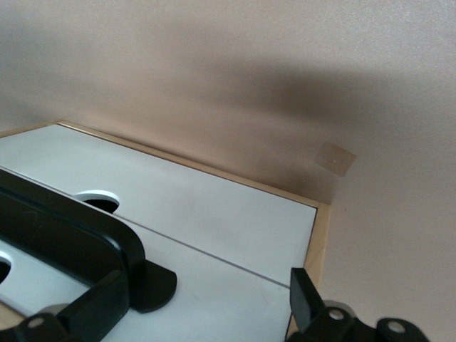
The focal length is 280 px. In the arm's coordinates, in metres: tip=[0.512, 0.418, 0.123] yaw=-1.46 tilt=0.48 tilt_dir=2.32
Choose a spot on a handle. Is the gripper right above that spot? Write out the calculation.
Handle: pixel (64, 228)
Spot straight below the gripper: (252, 209)
Error right in the picture: about -0.081 m
Error up in the picture: about 0.028 m, ignoring height (the point only appears below the landing spot because of the viewpoint)
Picture right, in the arm's axes = (cos(yaw), sin(yaw)) = (cos(-1.46), sin(-1.46)) = (0.111, -0.994)
Picture up, in the arm's axes = (-sin(yaw), cos(yaw)) = (0.994, 0.111)
Move = error right * picture right + error up * picture up = -0.081 * (0.111, -0.994) + 0.028 * (0.994, 0.111) = (0.019, 0.084) m
Target = tip + move = (0.512, 0.418) + (0.019, 0.084) = (0.531, 0.502) m
Length of the move = sqrt(0.019^2 + 0.084^2) = 0.086 m
Lined up (within 0.02 m)? 0.086 >= 0.02, so no
